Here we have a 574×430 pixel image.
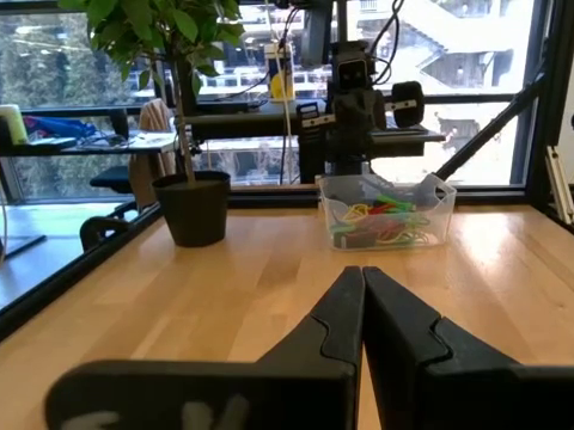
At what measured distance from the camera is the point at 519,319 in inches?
15.20

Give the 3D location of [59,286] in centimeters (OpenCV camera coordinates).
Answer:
(-28.4, 8.9, 50.9)

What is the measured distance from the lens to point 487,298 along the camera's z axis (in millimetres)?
427

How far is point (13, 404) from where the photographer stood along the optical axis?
0.338m

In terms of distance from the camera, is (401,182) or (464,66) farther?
(464,66)

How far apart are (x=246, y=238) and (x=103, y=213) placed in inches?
127.82

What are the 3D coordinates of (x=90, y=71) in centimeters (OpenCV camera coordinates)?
(-162.5, -119.9, 337.3)

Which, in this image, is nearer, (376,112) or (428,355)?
(428,355)

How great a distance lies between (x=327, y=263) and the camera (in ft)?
1.778

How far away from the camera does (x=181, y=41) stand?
1.855 feet

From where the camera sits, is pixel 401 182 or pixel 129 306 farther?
pixel 401 182

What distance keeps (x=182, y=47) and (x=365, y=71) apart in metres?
0.267

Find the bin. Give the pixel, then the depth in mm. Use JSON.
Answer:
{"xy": [444, 206], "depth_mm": 552}

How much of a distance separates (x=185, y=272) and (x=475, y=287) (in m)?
0.378

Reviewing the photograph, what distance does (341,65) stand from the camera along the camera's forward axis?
57.8 cm

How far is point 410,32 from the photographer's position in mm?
2859

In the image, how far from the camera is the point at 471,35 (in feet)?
9.285

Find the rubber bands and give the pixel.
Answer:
[379, 222]

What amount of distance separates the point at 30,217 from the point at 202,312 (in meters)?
3.926
